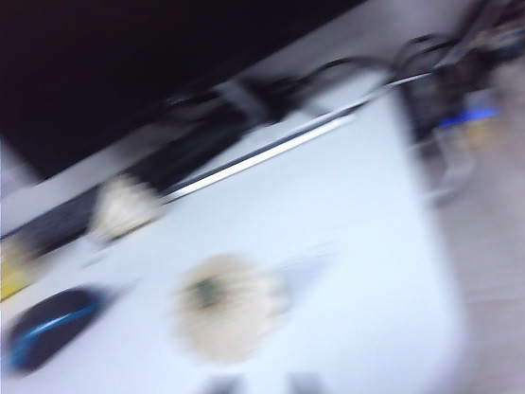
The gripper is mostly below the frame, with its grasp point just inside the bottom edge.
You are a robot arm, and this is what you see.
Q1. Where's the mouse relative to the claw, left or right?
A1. left

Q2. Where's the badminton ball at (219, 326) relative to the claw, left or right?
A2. left

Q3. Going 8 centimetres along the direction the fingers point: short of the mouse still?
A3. yes

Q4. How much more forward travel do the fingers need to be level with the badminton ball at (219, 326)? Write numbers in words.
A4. fourteen centimetres

